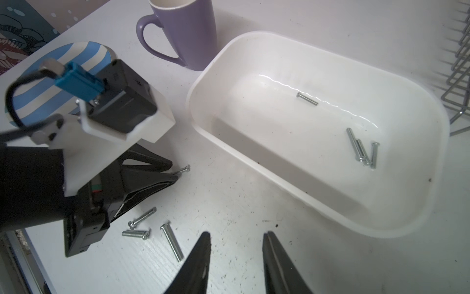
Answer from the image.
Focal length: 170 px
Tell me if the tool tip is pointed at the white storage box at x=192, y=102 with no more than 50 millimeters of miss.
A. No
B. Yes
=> A
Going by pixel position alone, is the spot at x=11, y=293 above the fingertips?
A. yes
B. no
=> B
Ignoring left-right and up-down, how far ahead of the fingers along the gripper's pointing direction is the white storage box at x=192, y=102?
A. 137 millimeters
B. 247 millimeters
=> A
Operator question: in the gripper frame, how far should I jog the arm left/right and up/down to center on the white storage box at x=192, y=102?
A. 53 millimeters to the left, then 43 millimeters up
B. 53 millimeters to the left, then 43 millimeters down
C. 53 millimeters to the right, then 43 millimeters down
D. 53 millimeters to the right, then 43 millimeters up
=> A
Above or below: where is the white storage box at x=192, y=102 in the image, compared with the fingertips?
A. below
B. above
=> B
